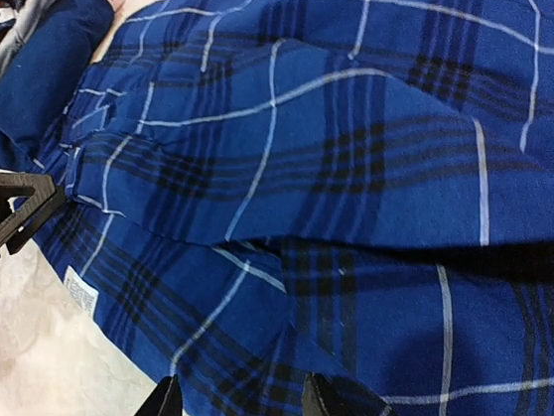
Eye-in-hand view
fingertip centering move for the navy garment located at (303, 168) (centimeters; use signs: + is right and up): (+3.3, +3.8)
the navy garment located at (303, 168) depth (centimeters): 17.2
